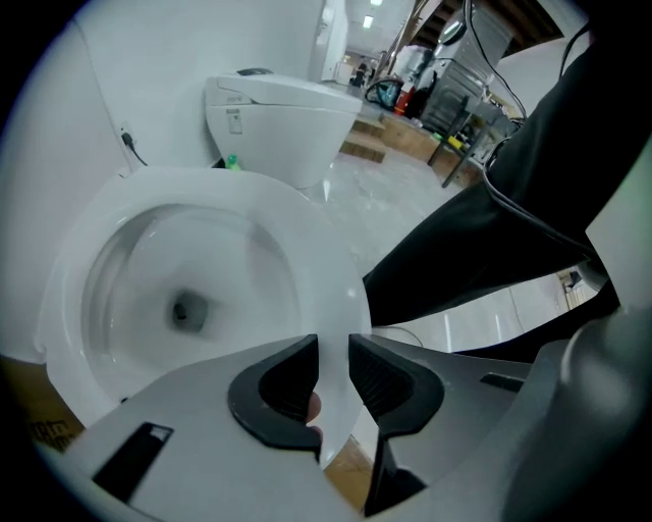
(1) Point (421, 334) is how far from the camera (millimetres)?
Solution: 519 mm.
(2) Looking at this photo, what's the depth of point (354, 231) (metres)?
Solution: It's roughly 0.685 m from the lens.
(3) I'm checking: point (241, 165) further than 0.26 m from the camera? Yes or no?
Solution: yes
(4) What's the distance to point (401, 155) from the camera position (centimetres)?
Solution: Its depth is about 129.8 cm.
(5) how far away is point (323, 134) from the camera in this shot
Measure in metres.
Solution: Somewhere near 0.500 m.
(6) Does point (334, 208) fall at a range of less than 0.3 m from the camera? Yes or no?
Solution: no
